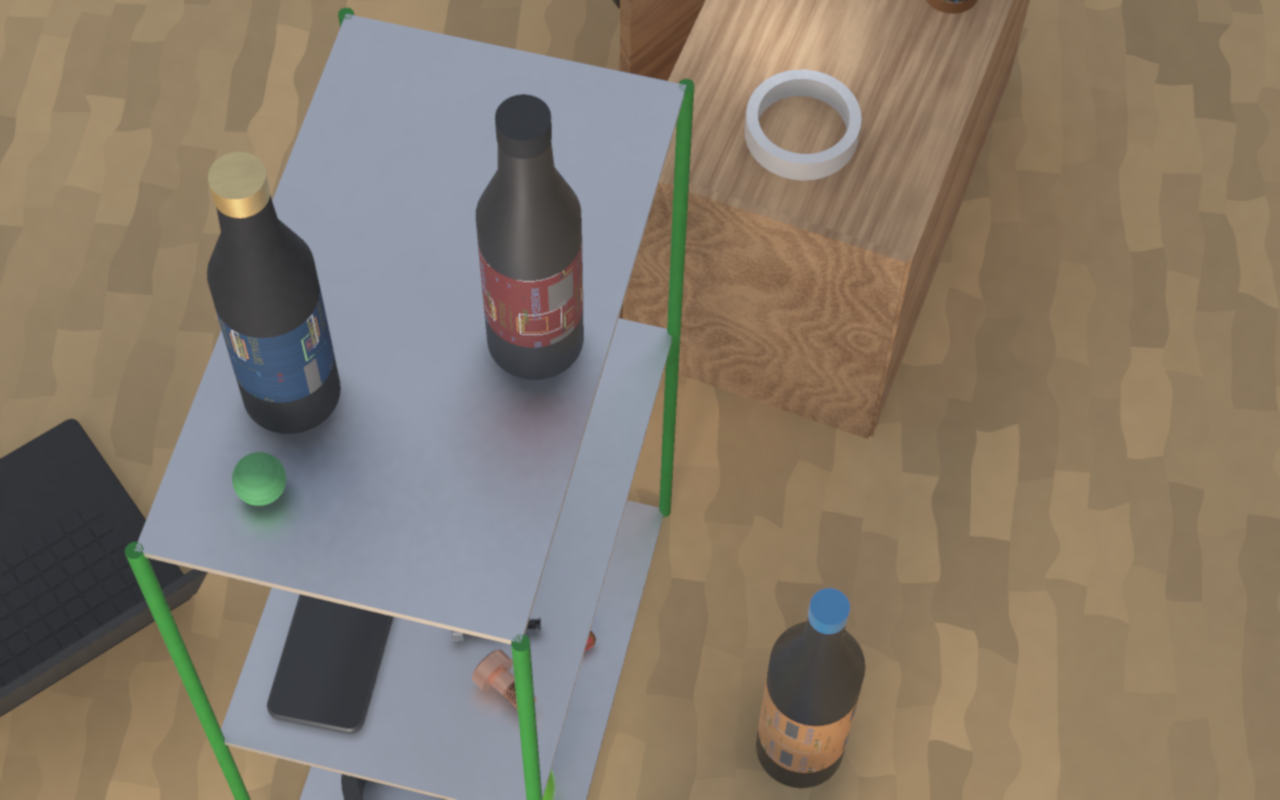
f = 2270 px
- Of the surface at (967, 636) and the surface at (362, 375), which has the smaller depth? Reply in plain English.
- The nearer one is the surface at (362, 375).
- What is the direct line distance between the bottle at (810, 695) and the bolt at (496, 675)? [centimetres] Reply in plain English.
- About 28 cm, straight-line.
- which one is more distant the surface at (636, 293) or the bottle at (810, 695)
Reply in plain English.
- I think the surface at (636, 293).
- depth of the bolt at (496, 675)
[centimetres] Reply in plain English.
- The camera is 161 cm from the bolt at (496, 675).
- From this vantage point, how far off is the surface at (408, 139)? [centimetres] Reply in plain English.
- That's 147 cm.
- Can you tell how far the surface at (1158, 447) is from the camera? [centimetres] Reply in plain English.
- I'd estimate 210 cm.
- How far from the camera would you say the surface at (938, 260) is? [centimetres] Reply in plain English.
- It's about 216 cm away.
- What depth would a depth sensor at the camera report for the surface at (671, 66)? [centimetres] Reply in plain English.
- About 224 cm.
